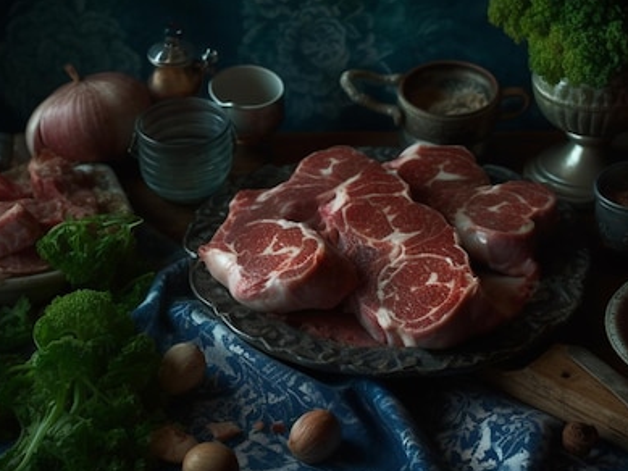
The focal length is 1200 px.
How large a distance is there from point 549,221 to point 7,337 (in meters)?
0.95

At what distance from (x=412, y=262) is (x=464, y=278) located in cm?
11

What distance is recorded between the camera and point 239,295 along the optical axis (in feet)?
6.60

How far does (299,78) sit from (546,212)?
2.68 feet

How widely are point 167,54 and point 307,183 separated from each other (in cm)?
44

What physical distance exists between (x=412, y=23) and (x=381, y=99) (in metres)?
0.21

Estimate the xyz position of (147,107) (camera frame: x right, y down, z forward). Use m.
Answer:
(-0.34, -0.26, 2.46)

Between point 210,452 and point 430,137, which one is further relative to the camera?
point 430,137

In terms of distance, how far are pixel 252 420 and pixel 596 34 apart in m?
0.91

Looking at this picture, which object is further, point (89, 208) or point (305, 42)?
point (305, 42)

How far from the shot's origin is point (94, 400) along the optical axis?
179 cm

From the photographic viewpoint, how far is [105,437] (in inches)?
68.8

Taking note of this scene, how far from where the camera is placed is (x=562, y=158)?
7.84 feet

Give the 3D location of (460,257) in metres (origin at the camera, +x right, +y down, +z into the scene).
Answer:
(0.25, 0.04, 2.00)

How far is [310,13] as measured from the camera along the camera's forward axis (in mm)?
2626

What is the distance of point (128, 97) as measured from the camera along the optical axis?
242 centimetres

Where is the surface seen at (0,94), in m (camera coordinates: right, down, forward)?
(-0.72, -0.33, 2.78)

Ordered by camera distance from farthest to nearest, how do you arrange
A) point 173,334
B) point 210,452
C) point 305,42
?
point 305,42 > point 173,334 > point 210,452

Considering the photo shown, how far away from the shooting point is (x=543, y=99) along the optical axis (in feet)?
7.51

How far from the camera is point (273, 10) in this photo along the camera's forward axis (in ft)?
8.61

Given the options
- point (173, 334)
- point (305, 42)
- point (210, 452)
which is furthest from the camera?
point (305, 42)

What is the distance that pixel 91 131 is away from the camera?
7.87 ft
